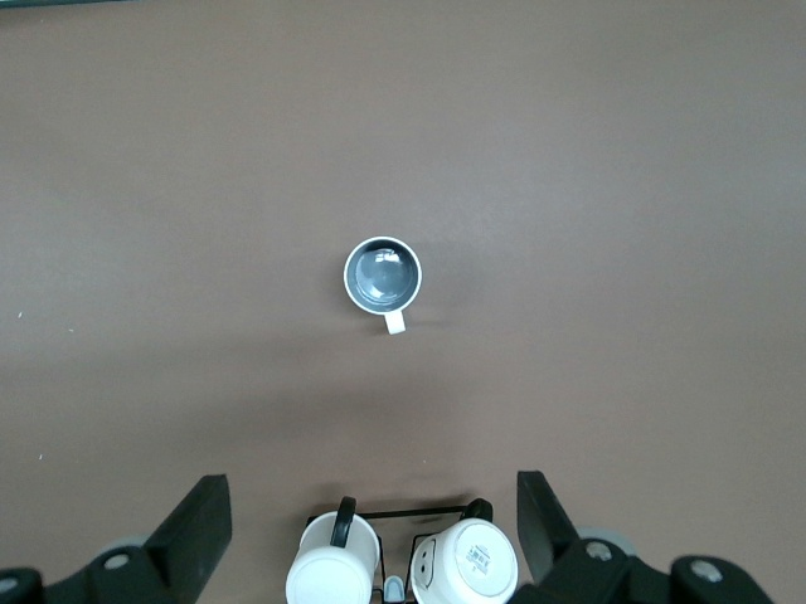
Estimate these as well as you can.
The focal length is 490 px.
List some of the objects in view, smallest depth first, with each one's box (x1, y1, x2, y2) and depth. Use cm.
white mug: [286, 497, 380, 604]; 48.5 cm
white mug: [411, 518, 518, 604]; 48.7 cm
black wire mug rack: [306, 498, 492, 604]; 58.8 cm
white mug: [344, 237, 422, 335]; 60.3 cm

